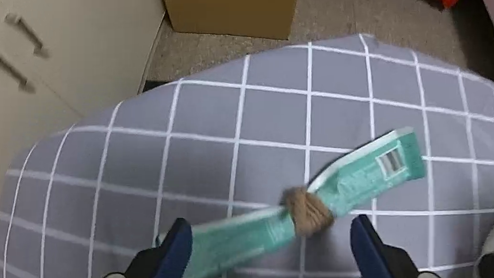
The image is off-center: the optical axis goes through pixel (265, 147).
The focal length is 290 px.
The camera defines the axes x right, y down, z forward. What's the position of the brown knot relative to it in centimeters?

(1.9, 3.2, 13.0)

